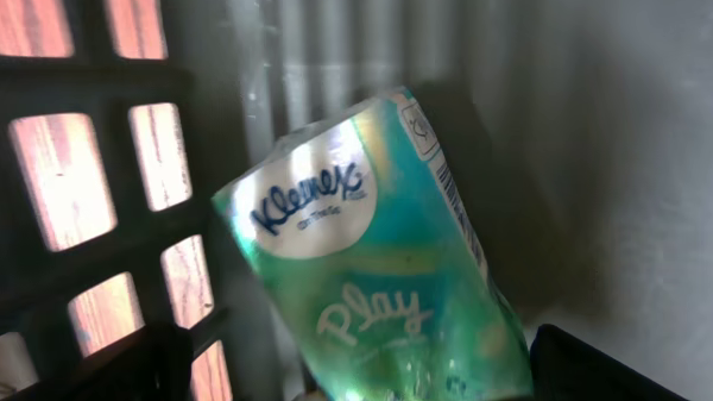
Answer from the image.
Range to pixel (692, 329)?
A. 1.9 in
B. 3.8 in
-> B.
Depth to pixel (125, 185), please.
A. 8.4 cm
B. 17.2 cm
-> A.
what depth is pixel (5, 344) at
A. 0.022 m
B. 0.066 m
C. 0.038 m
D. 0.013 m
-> B.
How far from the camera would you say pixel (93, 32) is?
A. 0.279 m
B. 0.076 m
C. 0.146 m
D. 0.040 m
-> B.
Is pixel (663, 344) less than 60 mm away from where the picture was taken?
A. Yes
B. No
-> B.
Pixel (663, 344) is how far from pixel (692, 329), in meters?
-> 0.008 m.
